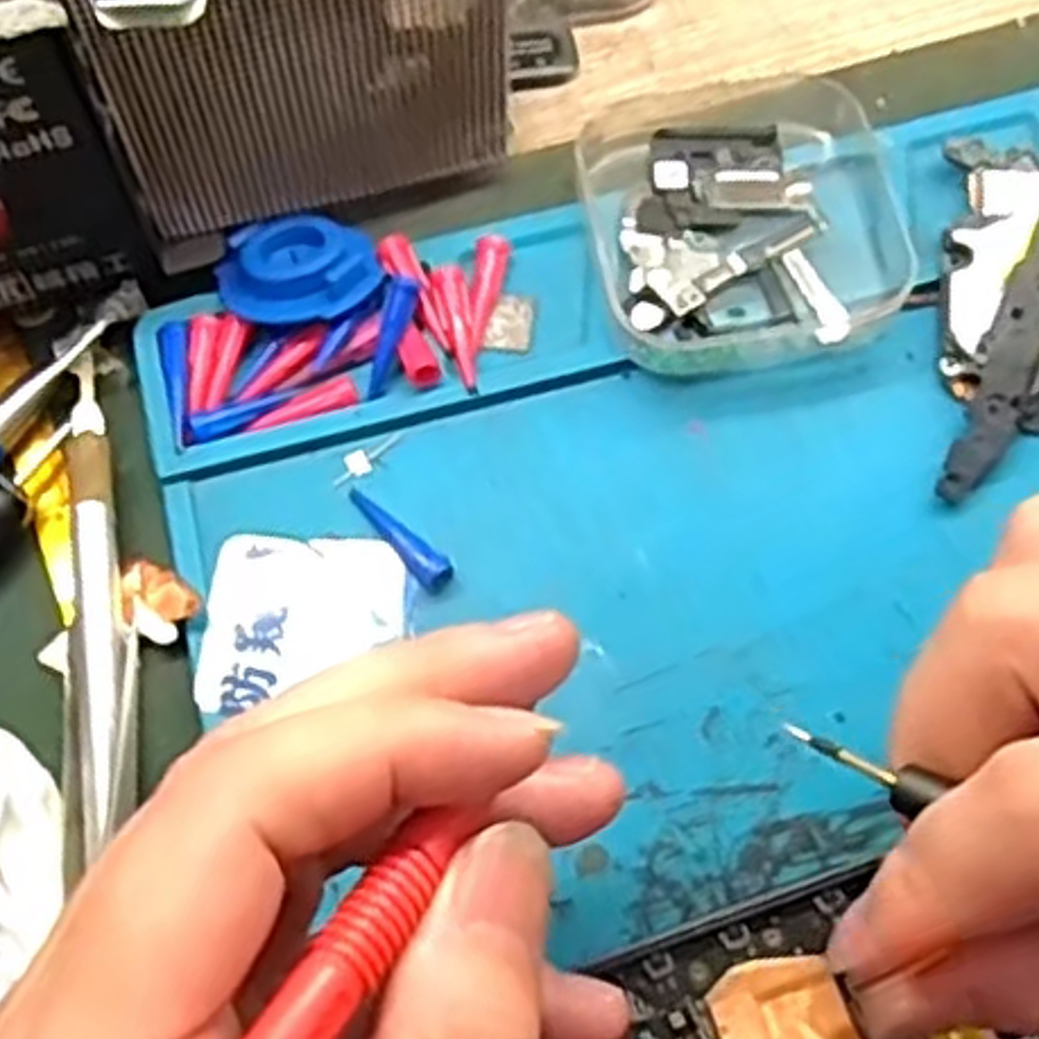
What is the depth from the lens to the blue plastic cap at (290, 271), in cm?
28.0
